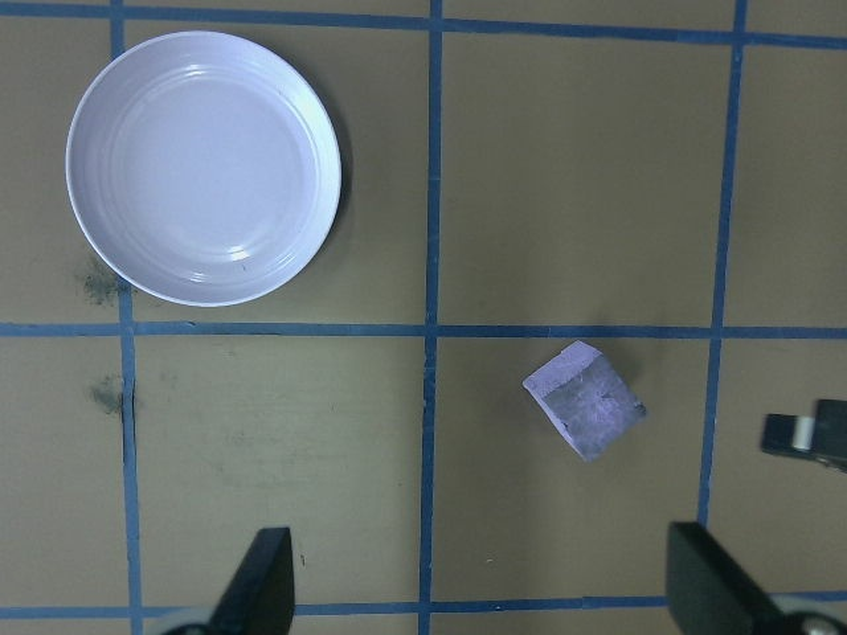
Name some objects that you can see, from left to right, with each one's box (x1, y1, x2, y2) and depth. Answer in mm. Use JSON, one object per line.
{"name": "white plate", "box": [66, 32, 340, 306], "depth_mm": 469}
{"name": "purple cube", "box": [523, 341, 647, 462], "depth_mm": 450}

